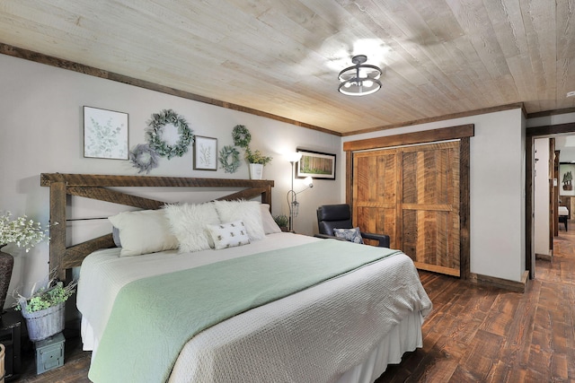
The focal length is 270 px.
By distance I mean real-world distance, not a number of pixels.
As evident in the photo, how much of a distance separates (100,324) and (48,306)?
0.63 meters

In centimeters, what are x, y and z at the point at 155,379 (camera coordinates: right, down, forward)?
(-50, 72, 104)

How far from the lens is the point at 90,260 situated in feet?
7.11

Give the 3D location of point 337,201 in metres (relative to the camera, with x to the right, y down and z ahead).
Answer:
(0.96, 0.19, 5.22)

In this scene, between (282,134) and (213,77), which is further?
(282,134)

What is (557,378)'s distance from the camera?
6.09 feet

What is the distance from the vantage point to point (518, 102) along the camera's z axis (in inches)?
131

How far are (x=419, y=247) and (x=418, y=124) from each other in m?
1.92

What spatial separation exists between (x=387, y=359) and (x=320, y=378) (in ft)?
2.81

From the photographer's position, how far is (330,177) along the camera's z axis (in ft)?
16.4

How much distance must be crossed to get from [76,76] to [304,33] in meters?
2.03

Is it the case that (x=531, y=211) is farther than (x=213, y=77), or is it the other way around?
(x=531, y=211)

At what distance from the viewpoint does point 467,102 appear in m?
3.35

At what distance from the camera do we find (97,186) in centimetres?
245

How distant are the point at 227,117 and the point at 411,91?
219 cm

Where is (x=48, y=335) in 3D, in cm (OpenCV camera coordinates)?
(-174, 104, 197)

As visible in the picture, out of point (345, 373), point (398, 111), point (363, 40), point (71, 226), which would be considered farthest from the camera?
point (398, 111)

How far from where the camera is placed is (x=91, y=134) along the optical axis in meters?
2.46

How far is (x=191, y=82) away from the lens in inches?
109

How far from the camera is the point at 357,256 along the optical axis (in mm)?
2170

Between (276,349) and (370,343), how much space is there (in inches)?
30.1

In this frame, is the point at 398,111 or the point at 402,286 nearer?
the point at 402,286

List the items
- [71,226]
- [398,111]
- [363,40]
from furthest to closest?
[398,111] > [71,226] > [363,40]
